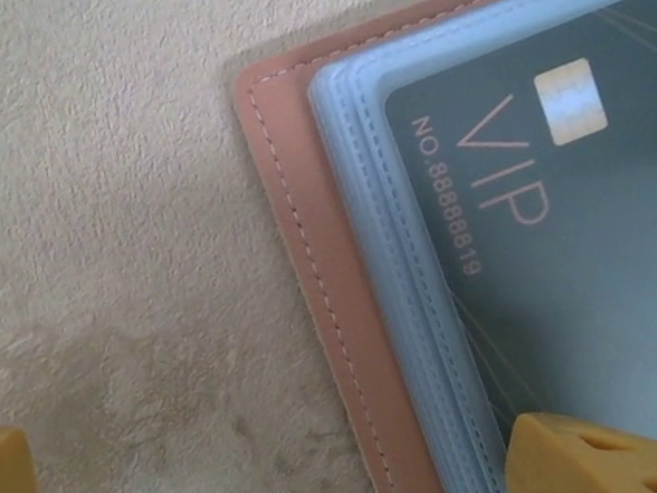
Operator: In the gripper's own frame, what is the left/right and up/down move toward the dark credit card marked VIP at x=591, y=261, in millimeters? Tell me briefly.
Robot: The gripper should go 50 mm right and 27 mm up.
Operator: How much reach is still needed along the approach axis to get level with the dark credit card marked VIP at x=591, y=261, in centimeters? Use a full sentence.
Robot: Counting only the direction the gripper points, the dark credit card marked VIP at x=591, y=261 is ahead of the jaw tips by 1.1 cm.
